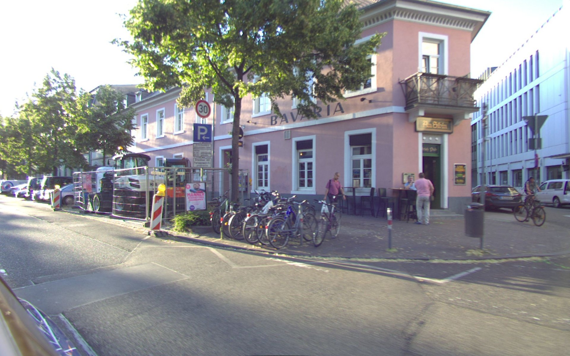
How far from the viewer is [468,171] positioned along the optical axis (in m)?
12.6

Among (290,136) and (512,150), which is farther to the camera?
(512,150)

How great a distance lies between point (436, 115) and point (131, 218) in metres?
13.4

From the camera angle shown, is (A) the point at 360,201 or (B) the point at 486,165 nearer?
(B) the point at 486,165

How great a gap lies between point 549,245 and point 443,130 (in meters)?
5.97

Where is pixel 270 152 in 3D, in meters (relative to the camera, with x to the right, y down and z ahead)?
(-0.55, -1.27, 16.10)

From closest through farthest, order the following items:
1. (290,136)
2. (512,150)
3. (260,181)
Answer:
1. (290,136)
2. (260,181)
3. (512,150)

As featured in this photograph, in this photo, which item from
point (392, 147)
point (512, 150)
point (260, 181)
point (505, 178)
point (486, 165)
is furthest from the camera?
point (505, 178)

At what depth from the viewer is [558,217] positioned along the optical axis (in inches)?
540

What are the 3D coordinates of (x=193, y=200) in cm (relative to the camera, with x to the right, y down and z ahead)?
(-277, 74, 943)

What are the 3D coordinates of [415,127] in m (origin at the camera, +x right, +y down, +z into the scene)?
(5.46, -1.94, 11.96)

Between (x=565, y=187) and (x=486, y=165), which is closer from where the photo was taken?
(x=486, y=165)

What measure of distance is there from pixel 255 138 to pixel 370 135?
6824 millimetres

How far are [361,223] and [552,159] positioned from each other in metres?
27.8

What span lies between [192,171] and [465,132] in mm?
11476

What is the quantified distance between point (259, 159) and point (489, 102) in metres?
12.4

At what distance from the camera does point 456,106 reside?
1149cm

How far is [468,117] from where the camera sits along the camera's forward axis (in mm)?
11914

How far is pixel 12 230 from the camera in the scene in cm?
932

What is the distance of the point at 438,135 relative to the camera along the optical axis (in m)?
12.4

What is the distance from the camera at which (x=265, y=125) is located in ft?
53.8

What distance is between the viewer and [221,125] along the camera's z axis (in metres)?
19.0

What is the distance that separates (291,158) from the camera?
595 inches
